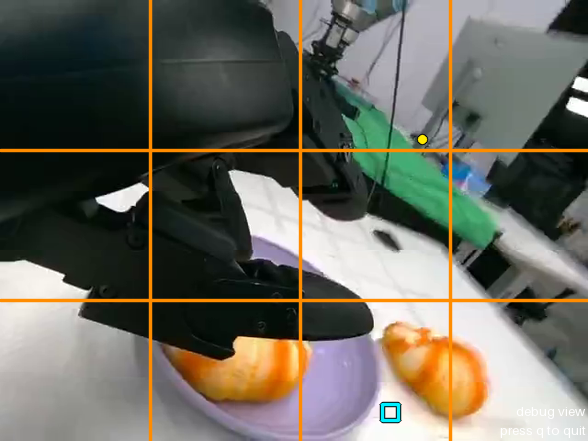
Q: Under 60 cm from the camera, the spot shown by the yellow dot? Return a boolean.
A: False
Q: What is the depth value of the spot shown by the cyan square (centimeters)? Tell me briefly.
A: Looks like 30 cm.
